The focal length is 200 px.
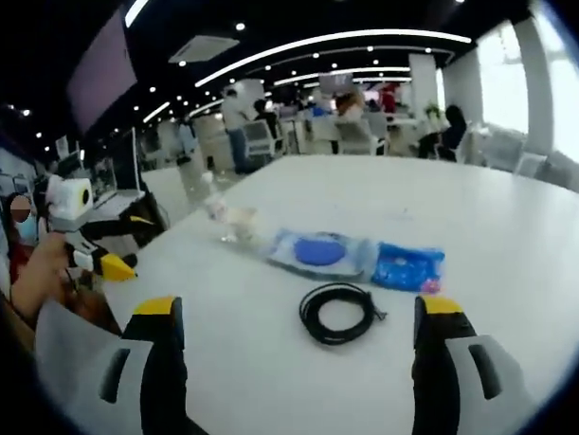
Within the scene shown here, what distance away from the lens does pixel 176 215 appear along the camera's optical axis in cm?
191.4

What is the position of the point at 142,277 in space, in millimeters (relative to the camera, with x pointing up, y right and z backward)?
(-158, -384, -405)

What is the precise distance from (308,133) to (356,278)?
5.03m

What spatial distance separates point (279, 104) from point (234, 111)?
83.3 cm

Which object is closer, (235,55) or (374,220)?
(374,220)

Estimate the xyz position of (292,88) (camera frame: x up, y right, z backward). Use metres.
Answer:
(2.257, 0.032, -3.009)

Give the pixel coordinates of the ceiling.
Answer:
[274,17]

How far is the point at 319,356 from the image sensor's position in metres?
0.22

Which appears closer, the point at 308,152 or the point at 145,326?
the point at 145,326

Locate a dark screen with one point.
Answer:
[103, 69]

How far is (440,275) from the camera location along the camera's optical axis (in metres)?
0.27

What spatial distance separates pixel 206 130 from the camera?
4.47 meters

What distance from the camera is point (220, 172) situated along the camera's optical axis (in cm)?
452.1

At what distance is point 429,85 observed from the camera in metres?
3.34

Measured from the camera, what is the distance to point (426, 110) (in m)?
2.36

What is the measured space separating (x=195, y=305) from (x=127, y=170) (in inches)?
24.00

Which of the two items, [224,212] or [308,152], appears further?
[308,152]

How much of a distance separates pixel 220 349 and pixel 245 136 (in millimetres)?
2999

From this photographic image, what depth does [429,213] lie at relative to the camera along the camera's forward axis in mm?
440
